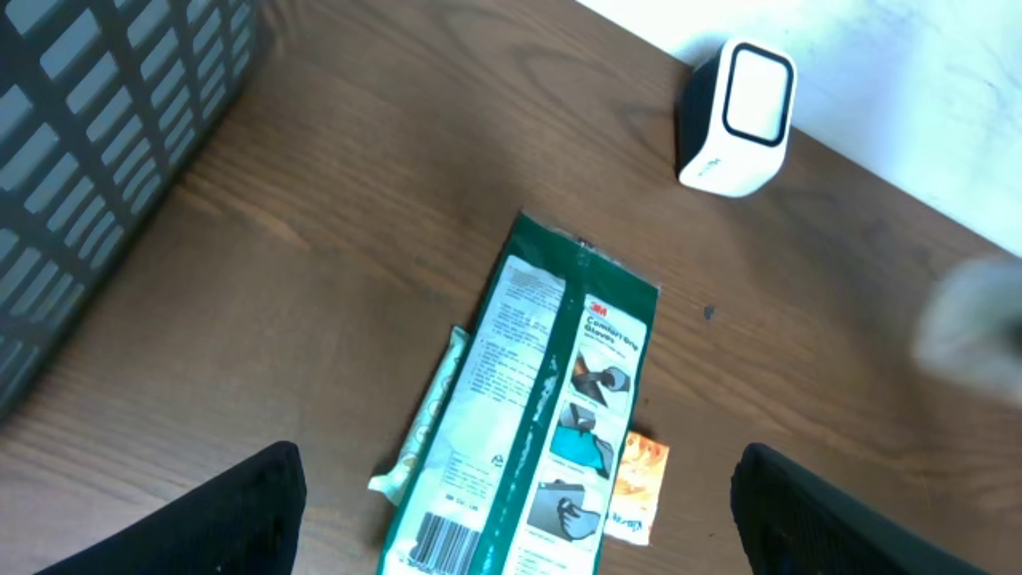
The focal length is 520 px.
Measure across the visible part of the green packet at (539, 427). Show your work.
Actual span ≈ 13.0 cm
Opposite edges: (449, 393), (619, 459)
Span in pixels = sqrt((619 - 449)^2 + (459 - 393)^2) = 182 px
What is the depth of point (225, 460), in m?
0.32
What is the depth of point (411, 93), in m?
0.43
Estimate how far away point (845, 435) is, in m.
0.50
